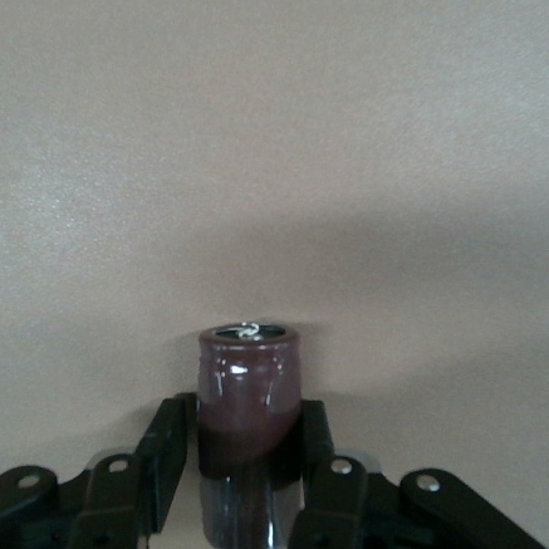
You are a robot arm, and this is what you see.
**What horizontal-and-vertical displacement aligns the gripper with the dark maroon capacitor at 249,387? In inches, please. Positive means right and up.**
(+0.2, +1.1)

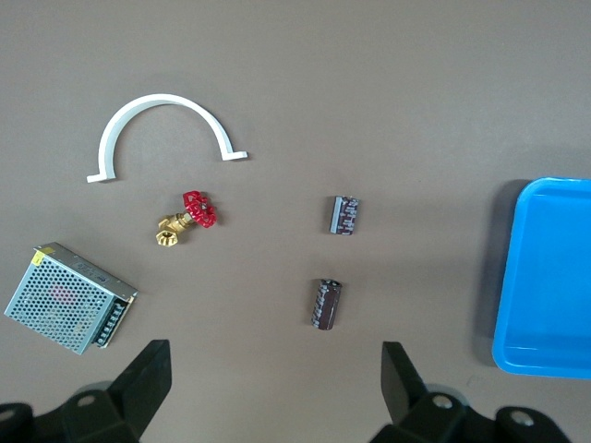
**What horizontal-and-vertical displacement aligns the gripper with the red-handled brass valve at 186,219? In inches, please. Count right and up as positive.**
(-5.1, +1.8)

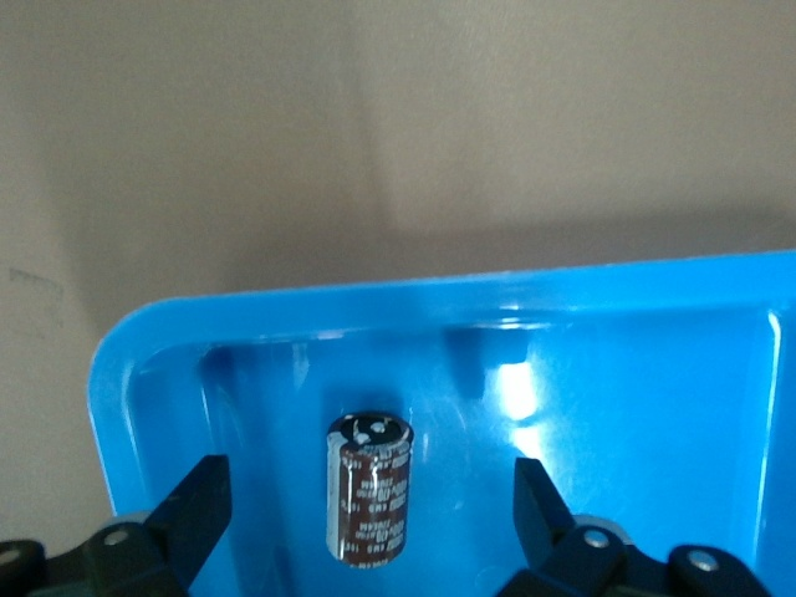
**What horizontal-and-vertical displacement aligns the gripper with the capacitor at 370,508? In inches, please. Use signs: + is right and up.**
(+0.0, -0.2)

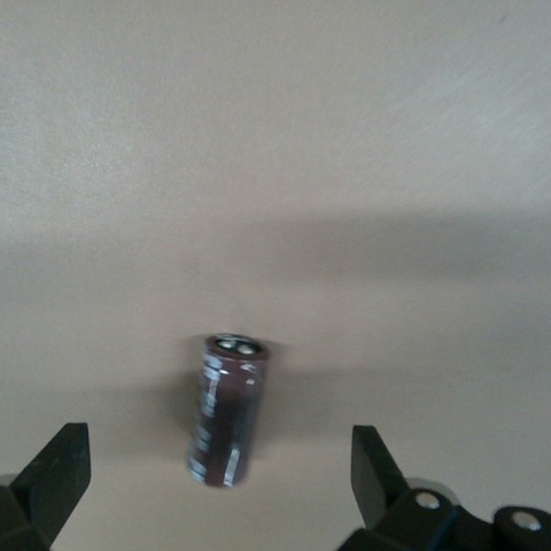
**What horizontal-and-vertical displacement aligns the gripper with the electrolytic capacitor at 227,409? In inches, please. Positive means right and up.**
(+0.1, +0.2)

